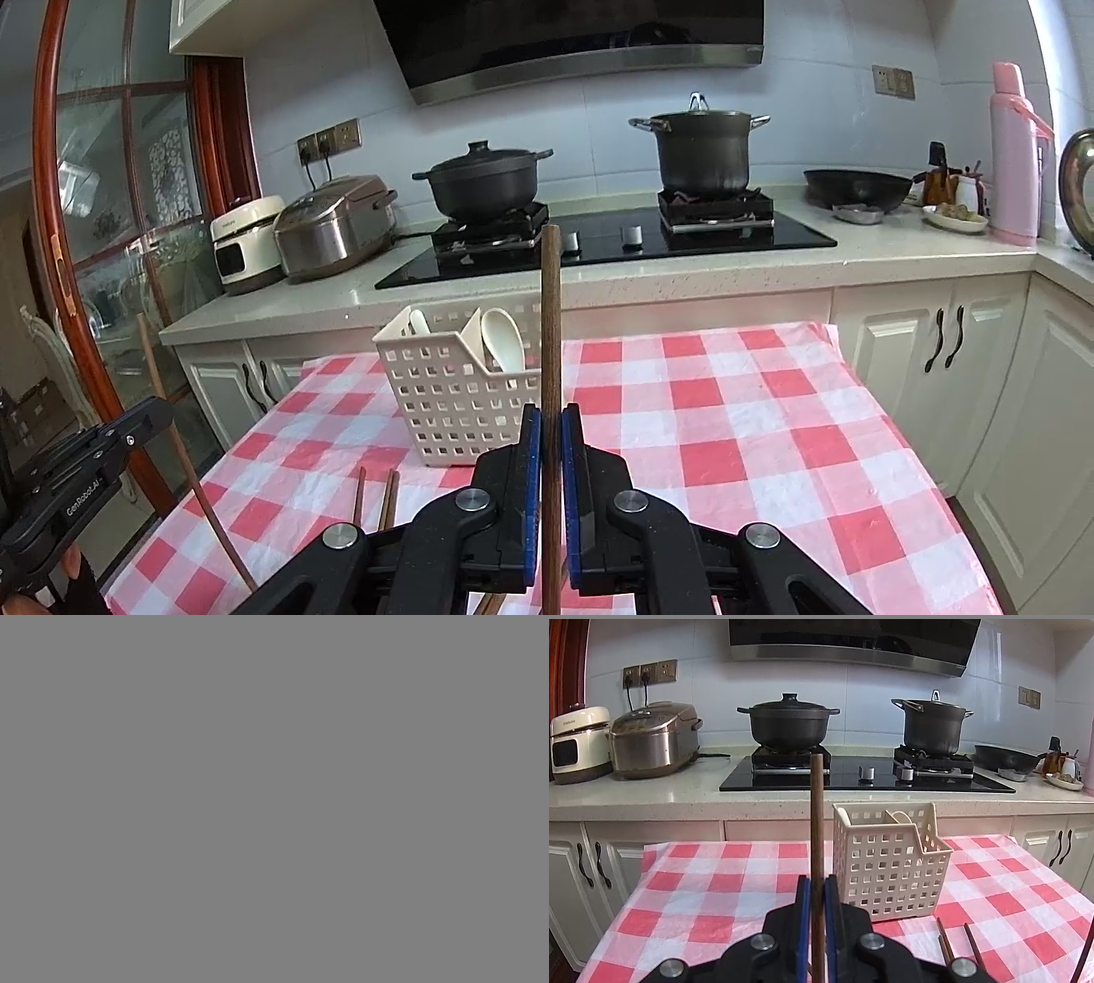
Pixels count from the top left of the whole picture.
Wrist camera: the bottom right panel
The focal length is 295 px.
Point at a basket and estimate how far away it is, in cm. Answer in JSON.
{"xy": [890, 866], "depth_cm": 34.2}
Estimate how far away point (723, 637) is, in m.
0.951
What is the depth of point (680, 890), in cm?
43.1
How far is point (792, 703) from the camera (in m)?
0.778
